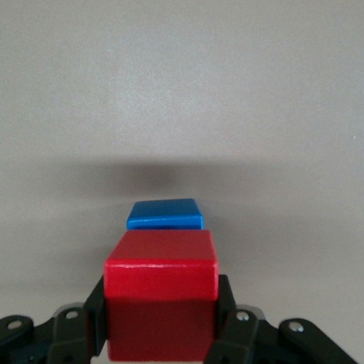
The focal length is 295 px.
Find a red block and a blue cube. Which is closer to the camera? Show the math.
Red block: at (161, 292), depth ≈ 13.4 cm
Blue cube: at (166, 215), depth ≈ 19.4 cm
Comparison: 13.4 < 19.4
Closer: red block
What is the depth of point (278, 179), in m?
0.24
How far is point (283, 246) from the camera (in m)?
0.25
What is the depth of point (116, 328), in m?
0.13
